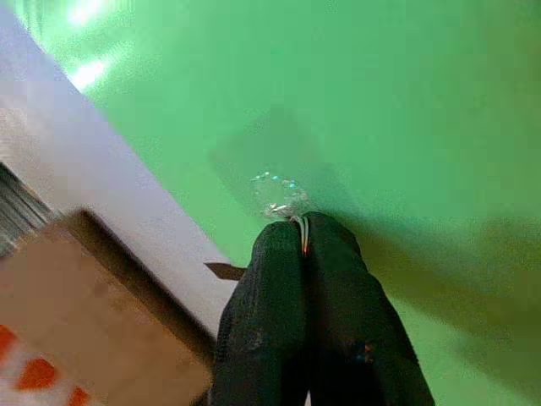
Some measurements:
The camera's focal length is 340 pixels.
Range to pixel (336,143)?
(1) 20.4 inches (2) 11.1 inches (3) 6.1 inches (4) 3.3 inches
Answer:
4
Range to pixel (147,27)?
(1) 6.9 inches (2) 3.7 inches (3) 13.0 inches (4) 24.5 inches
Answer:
2
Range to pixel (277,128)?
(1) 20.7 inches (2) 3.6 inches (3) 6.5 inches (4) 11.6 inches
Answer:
2
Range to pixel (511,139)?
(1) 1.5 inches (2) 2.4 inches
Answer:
2
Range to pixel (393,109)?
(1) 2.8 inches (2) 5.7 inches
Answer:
1
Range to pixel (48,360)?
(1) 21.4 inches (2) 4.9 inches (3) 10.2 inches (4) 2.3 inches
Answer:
1
